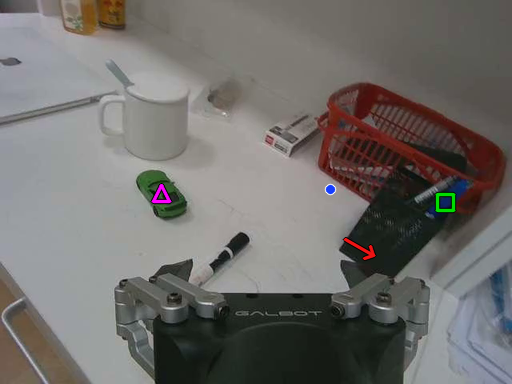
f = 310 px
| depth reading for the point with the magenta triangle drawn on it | 374 millimetres. |
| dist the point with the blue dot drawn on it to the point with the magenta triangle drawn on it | 260 millimetres. |
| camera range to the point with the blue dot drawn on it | 495 millimetres. |
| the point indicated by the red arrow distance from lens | 376 millimetres. |
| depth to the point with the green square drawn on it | 343 millimetres. |
